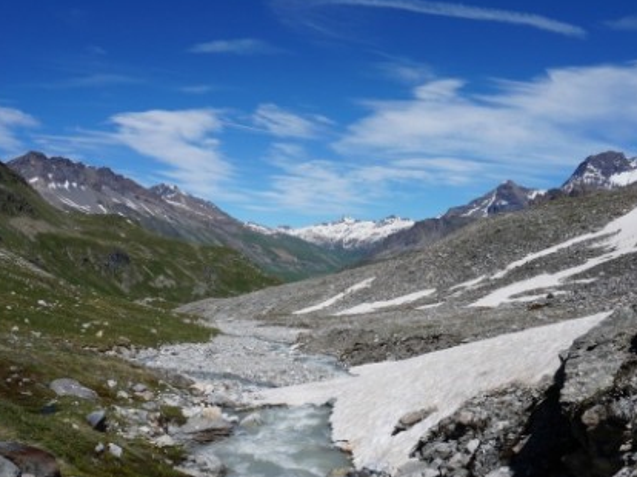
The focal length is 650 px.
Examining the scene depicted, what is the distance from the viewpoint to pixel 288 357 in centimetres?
7259

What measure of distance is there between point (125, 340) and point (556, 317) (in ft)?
149

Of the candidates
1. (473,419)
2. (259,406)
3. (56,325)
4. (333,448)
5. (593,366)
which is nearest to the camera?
(593,366)

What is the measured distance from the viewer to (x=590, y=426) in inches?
780

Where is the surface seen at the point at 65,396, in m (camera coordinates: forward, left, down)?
(34.20, 13.34, 8.37)

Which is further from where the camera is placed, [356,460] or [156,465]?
[356,460]

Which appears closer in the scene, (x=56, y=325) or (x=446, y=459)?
(x=446, y=459)

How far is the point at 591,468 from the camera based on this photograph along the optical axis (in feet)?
63.7

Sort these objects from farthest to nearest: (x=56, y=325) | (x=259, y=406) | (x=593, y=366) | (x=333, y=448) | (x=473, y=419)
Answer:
1. (x=56, y=325)
2. (x=259, y=406)
3. (x=333, y=448)
4. (x=473, y=419)
5. (x=593, y=366)

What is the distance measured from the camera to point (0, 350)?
4000 cm

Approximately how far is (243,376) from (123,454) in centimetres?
3327

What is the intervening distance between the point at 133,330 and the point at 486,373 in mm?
52865

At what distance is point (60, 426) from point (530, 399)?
1980cm

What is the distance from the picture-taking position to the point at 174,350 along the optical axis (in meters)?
70.9

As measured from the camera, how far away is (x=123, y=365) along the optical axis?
47019 mm

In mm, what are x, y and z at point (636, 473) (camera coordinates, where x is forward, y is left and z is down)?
(16438, -8429, 6224)

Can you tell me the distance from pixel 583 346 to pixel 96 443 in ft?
66.8

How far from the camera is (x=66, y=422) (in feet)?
87.7

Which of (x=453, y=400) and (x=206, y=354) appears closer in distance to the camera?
(x=453, y=400)

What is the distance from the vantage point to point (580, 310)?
67980 mm

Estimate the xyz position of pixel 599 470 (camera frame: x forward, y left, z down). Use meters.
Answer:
(18.92, -8.55, 7.05)

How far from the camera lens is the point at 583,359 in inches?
993

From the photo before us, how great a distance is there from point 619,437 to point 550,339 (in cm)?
1587
